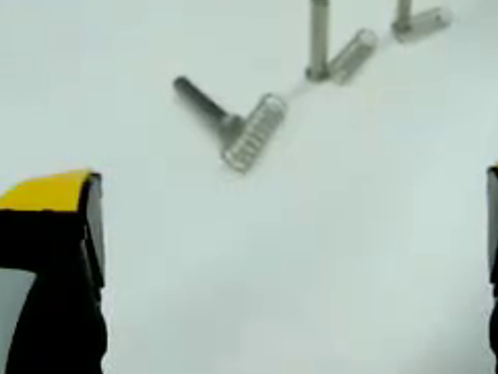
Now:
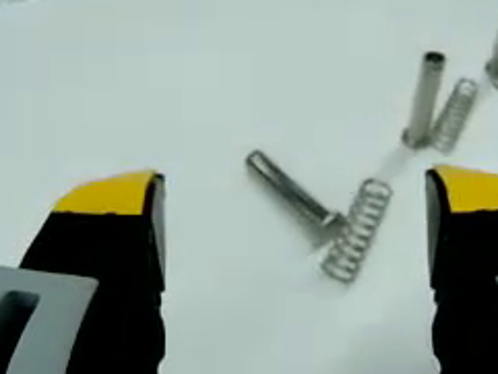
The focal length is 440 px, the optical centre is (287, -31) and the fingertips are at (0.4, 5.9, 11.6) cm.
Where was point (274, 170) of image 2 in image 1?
[193, 87]
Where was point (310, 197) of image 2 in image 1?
[217, 106]
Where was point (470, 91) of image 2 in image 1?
[370, 41]
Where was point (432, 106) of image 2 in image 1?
[327, 43]
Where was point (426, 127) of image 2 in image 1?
[324, 63]
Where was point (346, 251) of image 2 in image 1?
[245, 149]
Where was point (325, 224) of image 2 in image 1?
[226, 124]
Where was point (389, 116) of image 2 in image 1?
[297, 58]
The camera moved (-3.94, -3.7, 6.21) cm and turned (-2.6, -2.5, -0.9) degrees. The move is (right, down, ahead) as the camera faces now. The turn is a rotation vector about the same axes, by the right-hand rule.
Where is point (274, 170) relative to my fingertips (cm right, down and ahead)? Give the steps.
Same point in image 1: (193, 87)
Lens distortion: too large to triangulate
Depth ≈ 19.2 cm
Right of the camera ≈ -0.6 cm
Down from the camera ≈ 9.5 cm
From the fingertips = (right, down, depth) - fingertips = (-0.6, 9.5, 19.2) - (0.4, 5.9, 11.6) = (-1.0, 3.6, 7.6) cm
Would closing now pinch that exact spot? no
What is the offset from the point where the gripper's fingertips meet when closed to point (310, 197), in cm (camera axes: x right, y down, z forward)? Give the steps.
Same point in image 1: (217, 106)
Lens distortion: too large to triangulate
Depth ≈ 17.7 cm
Right of the camera ≈ 1.1 cm
Down from the camera ≈ 10.2 cm
From the fingertips = (right, down, depth) - fingertips = (1.1, 10.2, 17.7) - (0.4, 5.9, 11.6) = (0.7, 4.3, 6.1) cm
Would closing now pinch that exact spot? no
